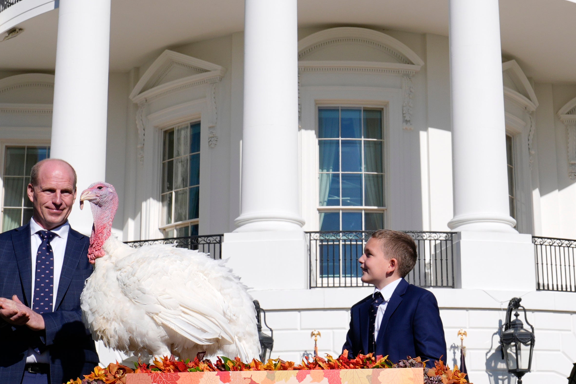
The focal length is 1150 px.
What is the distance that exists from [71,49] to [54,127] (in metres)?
1.12

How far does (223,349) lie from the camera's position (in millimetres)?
4788

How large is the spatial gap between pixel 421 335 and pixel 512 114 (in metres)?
14.5

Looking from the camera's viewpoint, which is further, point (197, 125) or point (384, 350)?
point (197, 125)

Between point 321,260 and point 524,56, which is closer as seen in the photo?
point 321,260

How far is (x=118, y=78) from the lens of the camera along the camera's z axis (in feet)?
67.7

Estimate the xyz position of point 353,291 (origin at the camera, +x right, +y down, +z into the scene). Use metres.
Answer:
(0.84, 1.25, 14.53)

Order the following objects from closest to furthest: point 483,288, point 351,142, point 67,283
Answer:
point 67,283 < point 483,288 < point 351,142

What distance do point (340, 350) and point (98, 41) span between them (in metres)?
5.42

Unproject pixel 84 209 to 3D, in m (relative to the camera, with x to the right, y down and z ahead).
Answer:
(-2.62, 0.23, 15.42)

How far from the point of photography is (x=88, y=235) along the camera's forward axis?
695cm

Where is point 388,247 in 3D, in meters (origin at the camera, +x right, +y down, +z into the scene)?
(0.48, 0.26, 5.47)

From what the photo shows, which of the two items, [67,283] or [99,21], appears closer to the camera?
[67,283]

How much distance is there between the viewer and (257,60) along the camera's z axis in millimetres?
15120

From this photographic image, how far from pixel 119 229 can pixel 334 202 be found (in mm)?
4081

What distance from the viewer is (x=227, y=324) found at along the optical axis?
185 inches

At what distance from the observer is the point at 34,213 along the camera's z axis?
18.3 ft

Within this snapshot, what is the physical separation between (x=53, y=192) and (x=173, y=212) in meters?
14.4

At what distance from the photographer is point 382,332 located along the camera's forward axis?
545 cm

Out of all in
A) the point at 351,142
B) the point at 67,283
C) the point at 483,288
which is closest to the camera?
the point at 67,283

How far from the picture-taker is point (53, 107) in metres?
16.8

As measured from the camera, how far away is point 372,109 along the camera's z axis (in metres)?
18.5

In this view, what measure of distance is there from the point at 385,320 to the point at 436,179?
1263 cm
